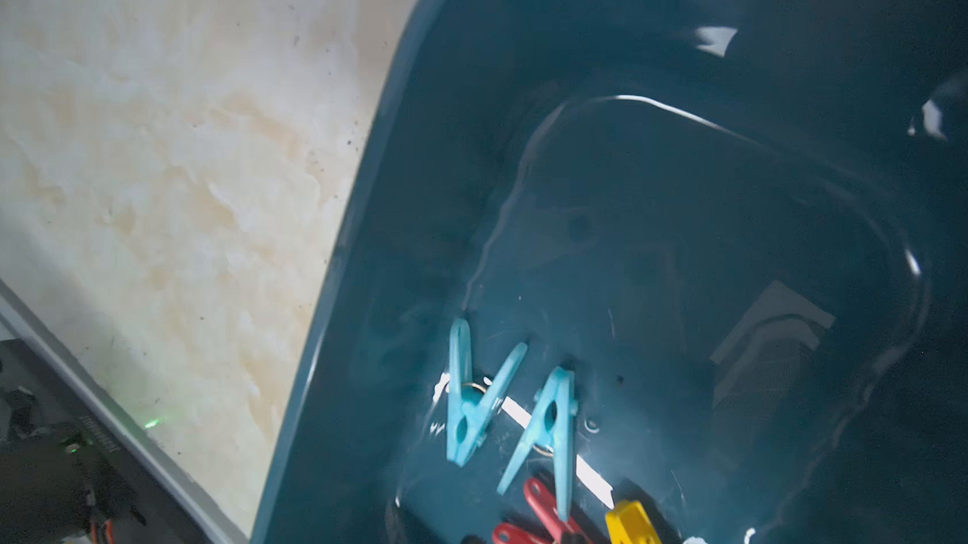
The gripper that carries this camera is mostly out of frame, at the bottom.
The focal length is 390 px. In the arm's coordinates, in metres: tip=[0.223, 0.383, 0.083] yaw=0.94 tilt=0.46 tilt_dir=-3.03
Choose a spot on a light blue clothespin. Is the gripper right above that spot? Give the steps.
Light blue clothespin: at (546, 433)
Going straight down, the gripper lands at: (573, 439)
Error right in the picture ~ -0.010 m
Error up in the picture ~ 0.002 m
Picture right, in the arm's axes = (cos(yaw), sin(yaw)) = (cos(0.94), sin(0.94)) = (0.590, 0.808)
Picture up, in the arm's axes = (-sin(yaw), cos(yaw)) = (-0.808, 0.590)
Move = error right * picture right + error up * picture up = -0.010 * (0.590, 0.808) + 0.002 * (-0.808, 0.590) = (-0.008, -0.007) m
Target = tip + move = (0.223, 0.383) + (-0.008, -0.007) = (0.215, 0.376) m
Distance to move = sqrt((-0.008)**2 + (-0.007)**2) = 0.011 m
Lined up (within 0.02 m)? 0.011 < 0.02, so yes
